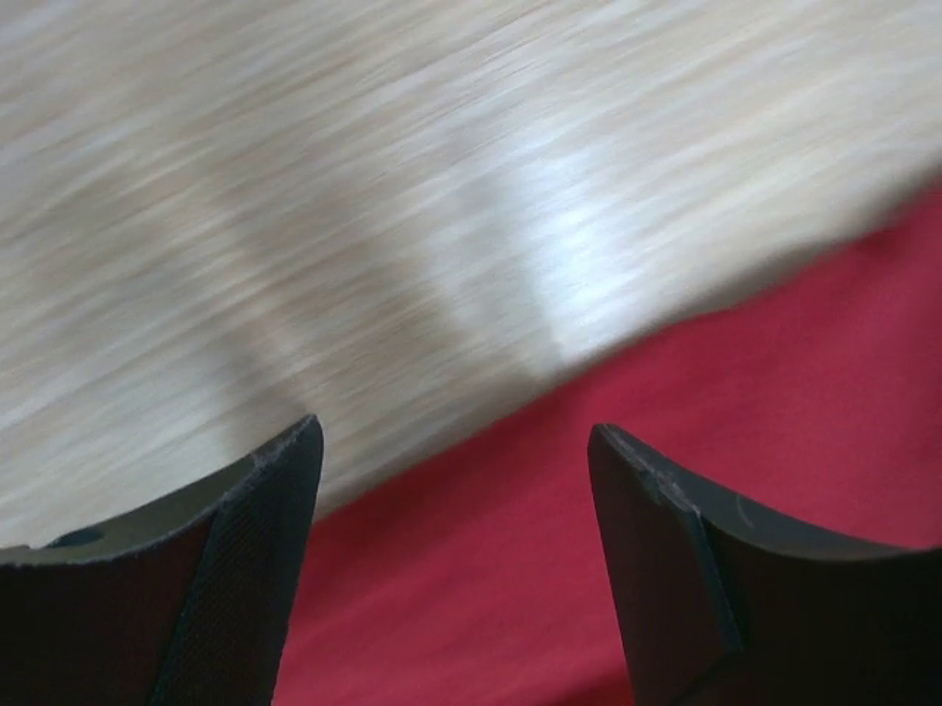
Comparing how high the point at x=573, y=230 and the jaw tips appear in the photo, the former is higher.
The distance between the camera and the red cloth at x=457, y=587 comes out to 17.3cm.
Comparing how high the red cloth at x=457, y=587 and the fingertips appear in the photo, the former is lower.
